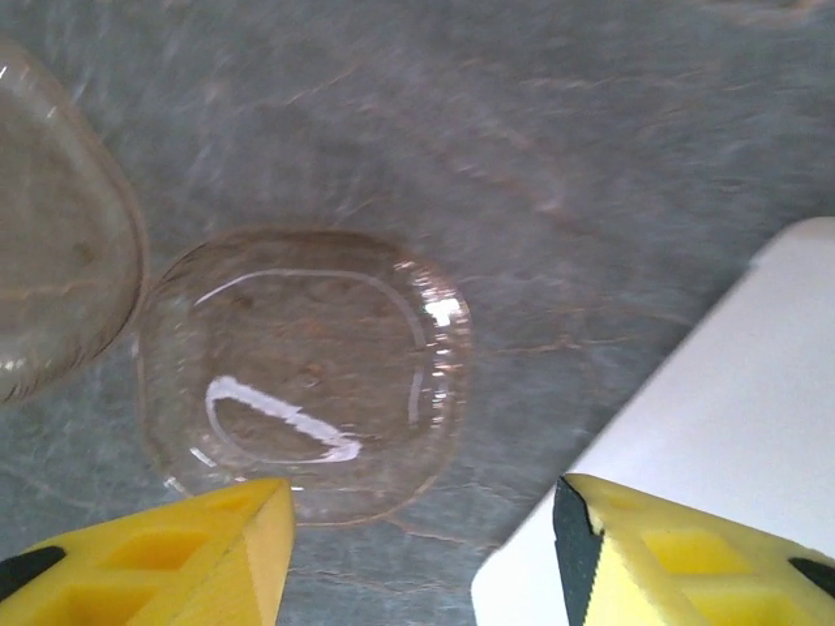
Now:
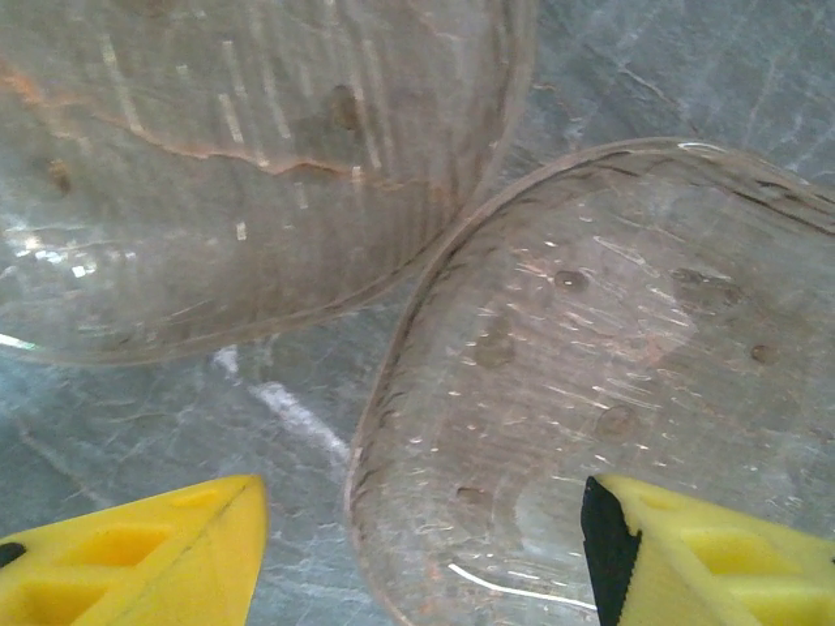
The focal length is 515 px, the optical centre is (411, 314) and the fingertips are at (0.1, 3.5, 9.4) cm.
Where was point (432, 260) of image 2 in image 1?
[134, 315]
